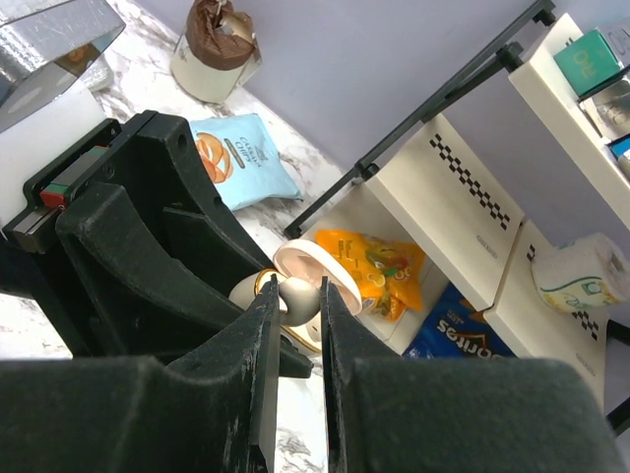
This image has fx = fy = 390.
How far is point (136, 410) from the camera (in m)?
0.038
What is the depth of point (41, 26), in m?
0.089
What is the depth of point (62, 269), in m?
0.131
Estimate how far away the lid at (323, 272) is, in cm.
19.1
